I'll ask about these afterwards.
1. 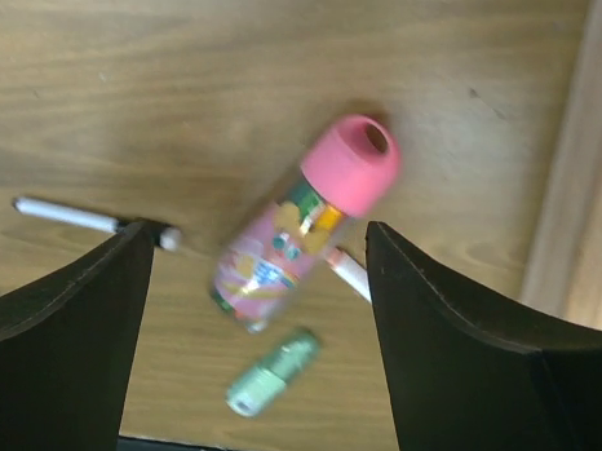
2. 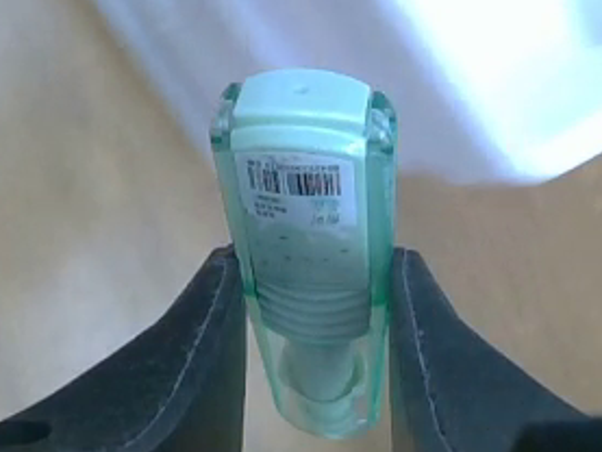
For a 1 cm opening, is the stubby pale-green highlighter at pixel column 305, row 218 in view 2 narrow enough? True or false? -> false
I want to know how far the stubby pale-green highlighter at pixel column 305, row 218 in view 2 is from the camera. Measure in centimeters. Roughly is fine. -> about 12 cm
